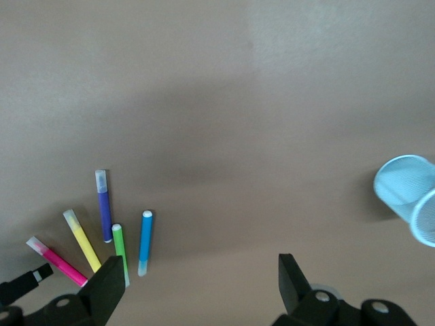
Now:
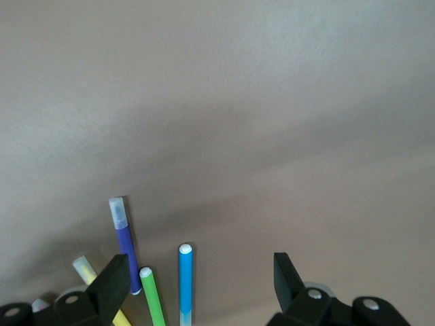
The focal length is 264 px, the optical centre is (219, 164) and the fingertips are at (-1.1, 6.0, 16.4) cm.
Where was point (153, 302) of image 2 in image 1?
[119, 249]
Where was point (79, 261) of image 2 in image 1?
[68, 212]
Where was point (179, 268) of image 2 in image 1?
[141, 227]
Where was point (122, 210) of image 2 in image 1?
[104, 180]
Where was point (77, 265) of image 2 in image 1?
[66, 215]
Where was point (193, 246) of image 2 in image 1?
[154, 213]
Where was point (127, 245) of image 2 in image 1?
[105, 205]
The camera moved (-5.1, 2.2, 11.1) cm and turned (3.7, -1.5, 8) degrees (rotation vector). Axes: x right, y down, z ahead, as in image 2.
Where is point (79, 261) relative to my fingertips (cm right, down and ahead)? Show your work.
Same point in image 1: (68, 212)
Lens distortion: small, but the shift is too small to rely on once the turn is undone
Depth by eye ≈ 32.9 cm
Right of the camera ≈ -17.6 cm
Down from the camera ≈ 12.3 cm
From the fingertips = (right, down, depth) - fingertips = (-17.6, 12.3, 32.9) - (-1.1, 6.0, 16.4) = (-16.5, 6.3, 16.5) cm
Would closing now pinch that exact spot? no
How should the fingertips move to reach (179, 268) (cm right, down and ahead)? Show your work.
Same point in image 1: (141, 227)
Lens distortion: small
With the camera's turn undone = (141, 227) rotated by (-3.7, 1.5, -8) degrees = (158, 255)
Parallax in x = 158 - 179 = -21 px
Pixels from centre = 158 - 219 = -61 px
Depth = (focal length · move right - pixels from centre · move ahead) / parallax = (264 · (-5.1) - (-61) · 11.1) / (-21) = (-1346.4 - (-677.1)) / (-21) = -669.3 / (-21) = 31.9 cm
Right of the camera ≈ -4.8 cm
Down from the camera ≈ 12.8 cm
From the fingertips = (right, down, depth) - fingertips = (-4.8, 12.8, 31.9) - (-1.1, 6.0, 16.4) = (-3.7, 6.8, 15.5) cm
Would closing now pinch that exact spot? no
